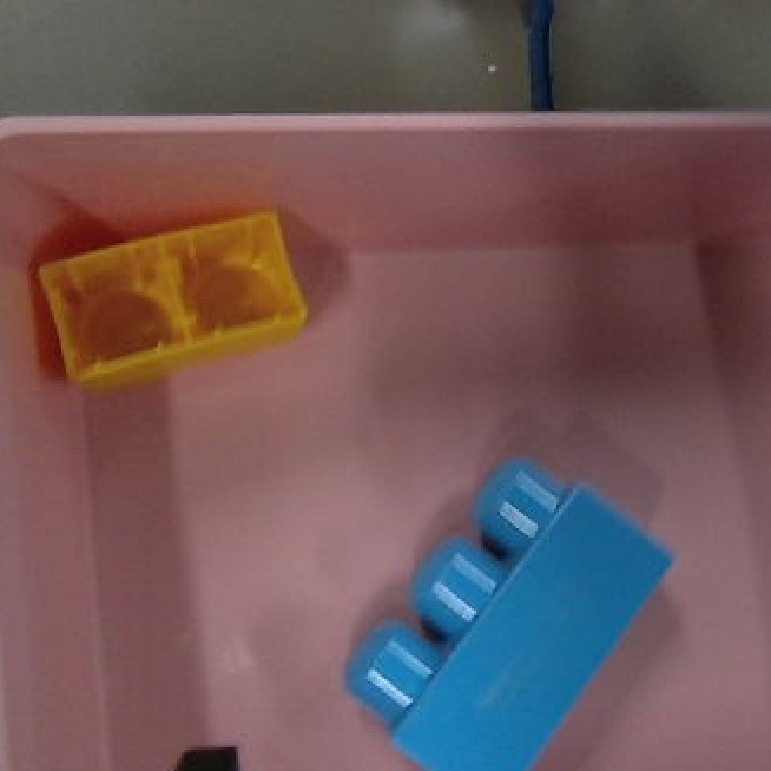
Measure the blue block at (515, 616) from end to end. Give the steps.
True size ≈ 9.3 cm
Endpoints: (409, 756), (604, 501)
Size in pixels = √((604 − 409)² + (756 − 501)²) = 321 px
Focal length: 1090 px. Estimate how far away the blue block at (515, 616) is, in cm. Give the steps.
Distance from the camera = focal length × true size / size in pixels = 1090 × 9.3 / 321 = 31.6 cm
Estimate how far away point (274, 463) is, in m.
0.34
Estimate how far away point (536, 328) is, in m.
0.37
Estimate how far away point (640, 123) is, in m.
0.27
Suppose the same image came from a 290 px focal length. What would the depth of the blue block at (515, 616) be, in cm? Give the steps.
Distance from the camera = focal length × true size / size in pixels = 290 × 9.3 / 321 = 8.4 cm
